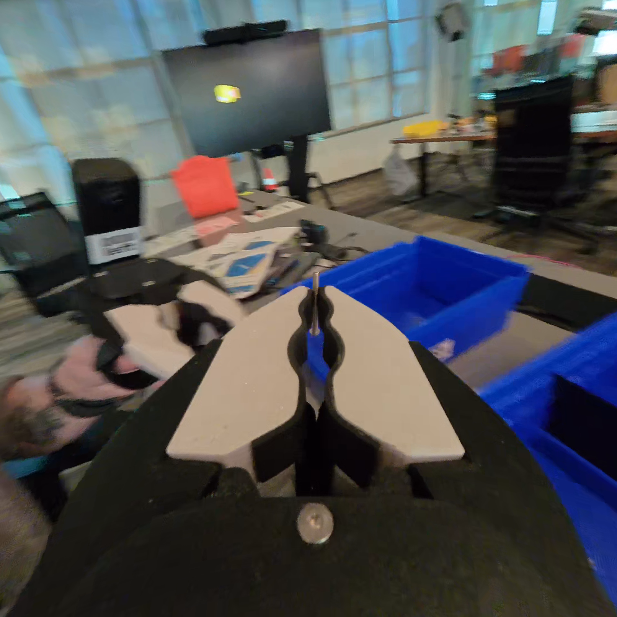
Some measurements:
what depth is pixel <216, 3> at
155.2 inches
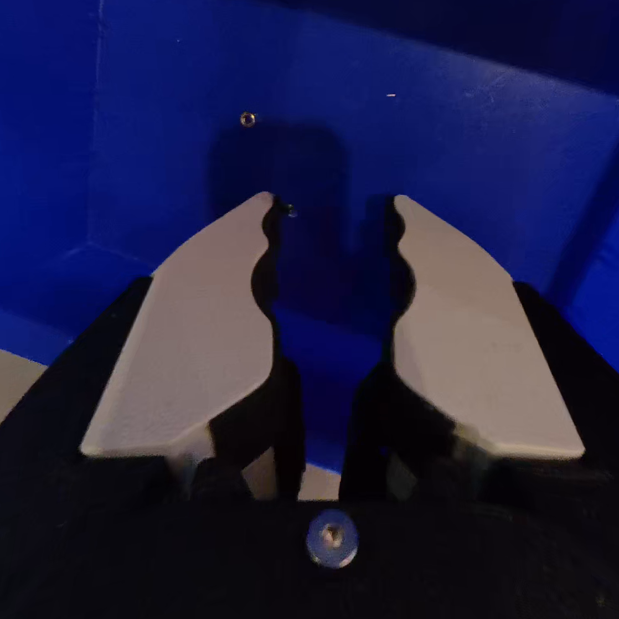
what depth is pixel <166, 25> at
5.4 inches
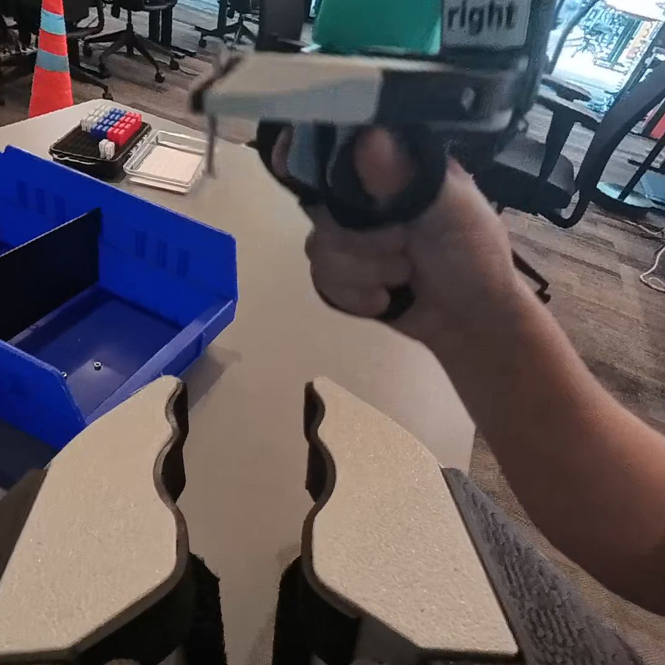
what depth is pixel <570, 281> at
106.5 inches
